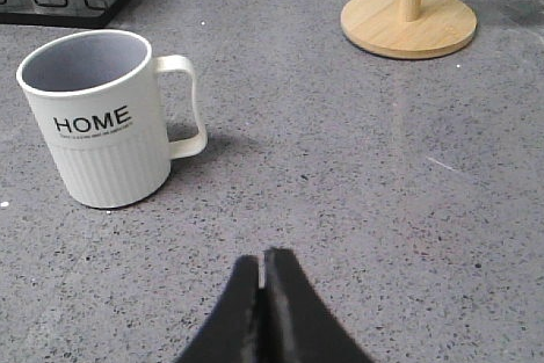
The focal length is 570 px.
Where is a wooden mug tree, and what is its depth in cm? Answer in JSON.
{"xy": [414, 22], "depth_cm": 53.7}
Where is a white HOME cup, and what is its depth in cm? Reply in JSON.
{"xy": [89, 92], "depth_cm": 32.3}
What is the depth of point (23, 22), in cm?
64.3
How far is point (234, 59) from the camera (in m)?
0.539
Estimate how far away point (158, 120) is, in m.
0.373
